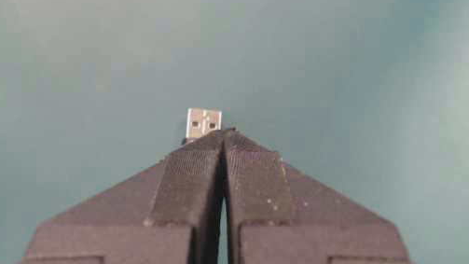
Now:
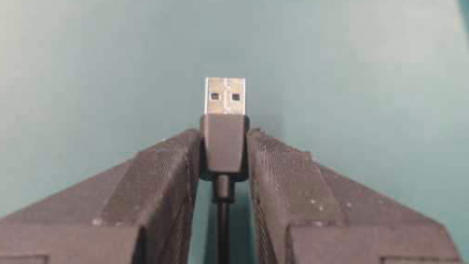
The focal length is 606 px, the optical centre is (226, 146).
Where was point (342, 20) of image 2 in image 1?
out of view
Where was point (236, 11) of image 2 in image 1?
[428, 95]
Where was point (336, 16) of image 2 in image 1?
out of view
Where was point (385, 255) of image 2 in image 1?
on the gripper
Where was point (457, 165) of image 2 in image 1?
out of view
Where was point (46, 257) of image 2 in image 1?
on the gripper
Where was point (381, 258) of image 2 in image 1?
on the gripper
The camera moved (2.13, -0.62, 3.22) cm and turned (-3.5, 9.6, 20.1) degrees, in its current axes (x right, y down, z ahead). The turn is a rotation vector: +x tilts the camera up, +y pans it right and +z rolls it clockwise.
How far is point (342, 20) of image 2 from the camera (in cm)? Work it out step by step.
Same point in image 1: out of view, so can't triangulate
Depth by eye: about 21.0 cm
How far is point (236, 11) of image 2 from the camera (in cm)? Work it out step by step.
Same point in image 1: (428, 95)
Lens distortion: small
Without the rotation = (428, 95) rotated by (3.5, -9.6, -20.1) degrees = (289, 13)
Shift in x = 289 - 236 = 53 px
Pixels from centre = 289 - 226 = 63 px
Depth = (focal length * move right - pixels from centre * move ahead) / shift = (606 * 2.13 - 63 * 3.22) / 53 = (1290.78 - 202.86) / 53 = 1087.92 / 53 = 20.5 cm
